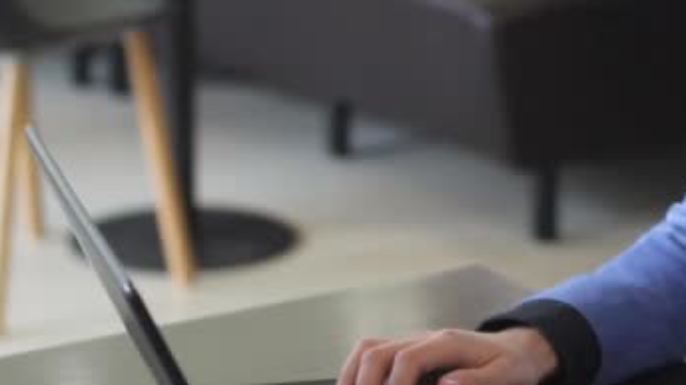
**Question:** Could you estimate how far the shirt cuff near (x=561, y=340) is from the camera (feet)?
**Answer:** 6.7

